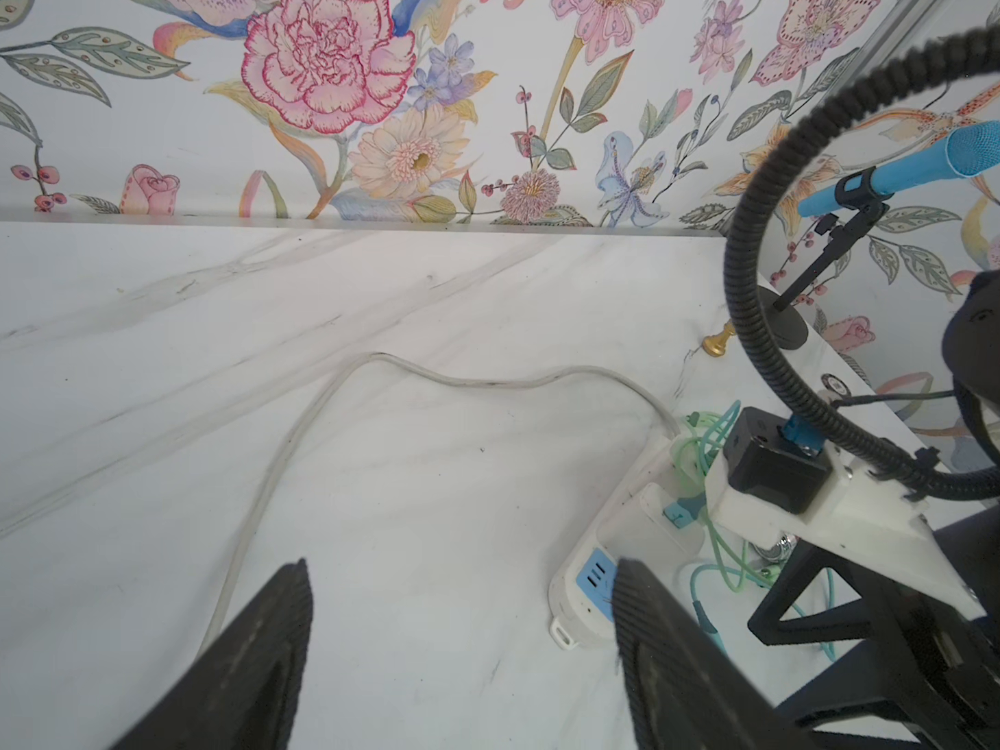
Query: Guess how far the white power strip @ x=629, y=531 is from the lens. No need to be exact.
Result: It's about 12 inches away.
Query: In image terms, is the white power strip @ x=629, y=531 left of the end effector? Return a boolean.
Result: False
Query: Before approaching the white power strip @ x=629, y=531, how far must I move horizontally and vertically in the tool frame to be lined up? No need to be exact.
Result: The gripper should go 4 inches right and 7 inches down.
